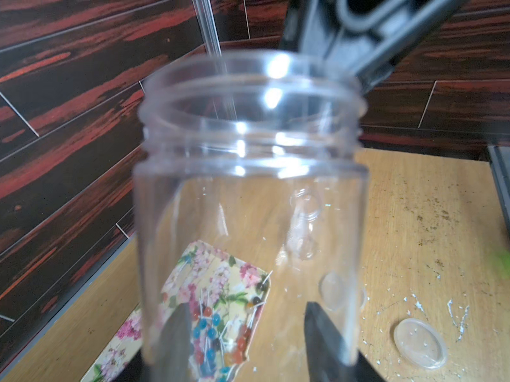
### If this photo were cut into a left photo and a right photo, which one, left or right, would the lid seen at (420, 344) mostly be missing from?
left

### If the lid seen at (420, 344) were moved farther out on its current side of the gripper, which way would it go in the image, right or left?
right

